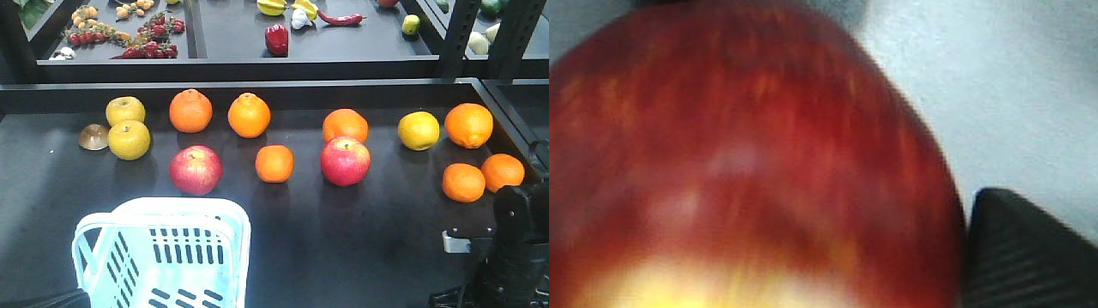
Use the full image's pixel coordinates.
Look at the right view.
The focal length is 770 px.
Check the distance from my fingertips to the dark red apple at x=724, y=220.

2.6 centimetres

